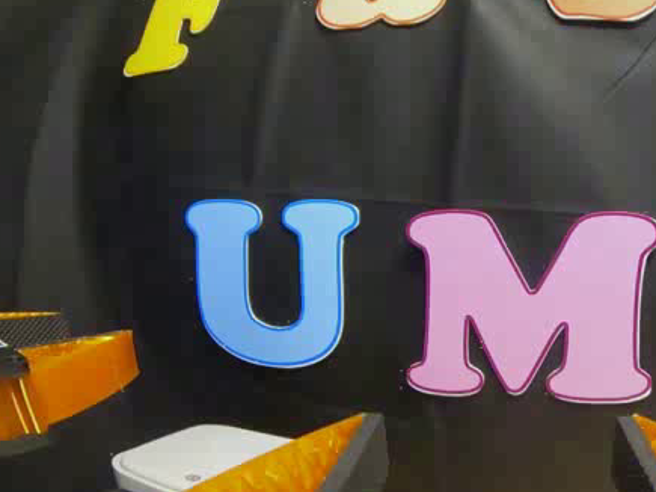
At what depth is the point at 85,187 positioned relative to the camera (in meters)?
0.909

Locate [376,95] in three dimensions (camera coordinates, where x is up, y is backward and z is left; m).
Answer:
(0.275, -0.748, -0.068)

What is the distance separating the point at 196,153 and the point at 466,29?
521 mm

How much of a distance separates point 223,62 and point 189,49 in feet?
0.374

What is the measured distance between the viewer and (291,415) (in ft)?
2.615

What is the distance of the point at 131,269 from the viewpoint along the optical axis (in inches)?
34.71

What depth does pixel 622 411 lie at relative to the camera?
1.820 feet

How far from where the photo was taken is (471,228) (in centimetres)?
65.3

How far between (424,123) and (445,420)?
20.42 inches

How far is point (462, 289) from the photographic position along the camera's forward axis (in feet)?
2.141

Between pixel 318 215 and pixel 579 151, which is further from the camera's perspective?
pixel 318 215

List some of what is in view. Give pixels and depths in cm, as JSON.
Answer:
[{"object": "bin", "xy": [187, 456], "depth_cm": 46.6}]

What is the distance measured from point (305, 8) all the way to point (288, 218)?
0.442 metres

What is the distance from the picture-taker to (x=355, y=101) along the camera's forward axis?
0.760 metres

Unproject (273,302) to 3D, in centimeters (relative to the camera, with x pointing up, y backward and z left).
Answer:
(-10.2, -77.7, 9.1)

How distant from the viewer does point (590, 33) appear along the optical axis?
0.625 metres

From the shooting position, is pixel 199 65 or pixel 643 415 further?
pixel 199 65

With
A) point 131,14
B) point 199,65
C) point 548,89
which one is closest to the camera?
point 548,89
